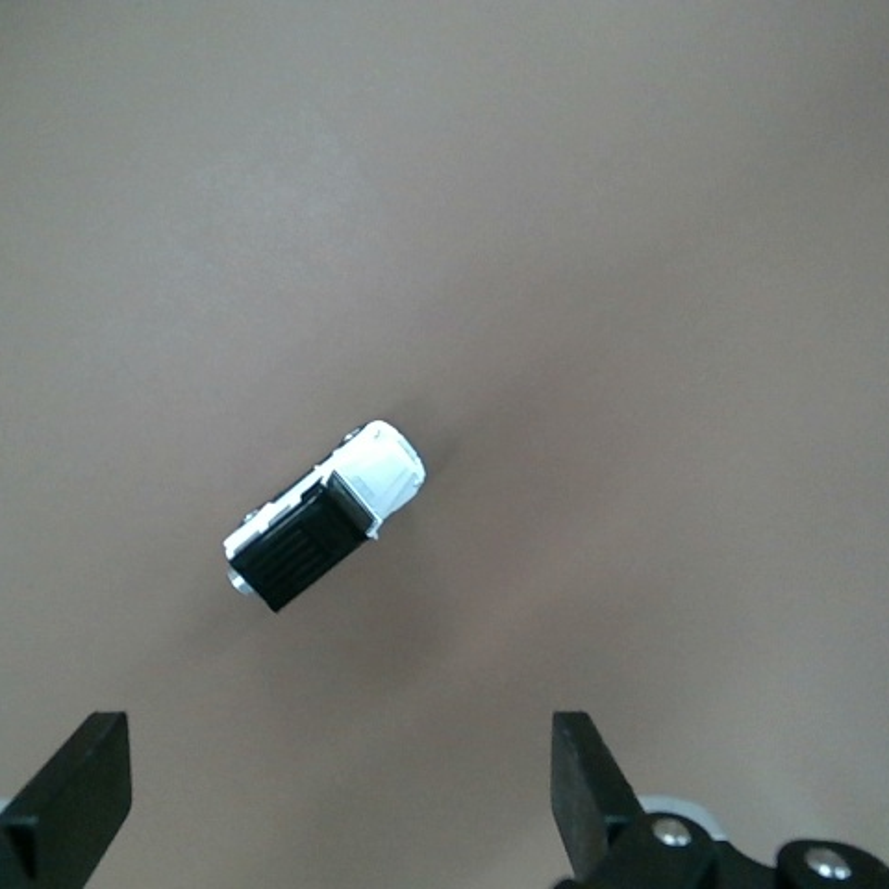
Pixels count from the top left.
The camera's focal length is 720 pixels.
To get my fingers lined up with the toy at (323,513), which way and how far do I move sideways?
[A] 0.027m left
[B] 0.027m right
A
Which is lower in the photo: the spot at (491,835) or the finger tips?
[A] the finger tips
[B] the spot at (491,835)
B
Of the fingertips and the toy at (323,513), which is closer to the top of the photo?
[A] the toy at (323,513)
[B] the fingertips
A
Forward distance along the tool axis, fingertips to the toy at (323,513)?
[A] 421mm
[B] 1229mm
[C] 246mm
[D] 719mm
C
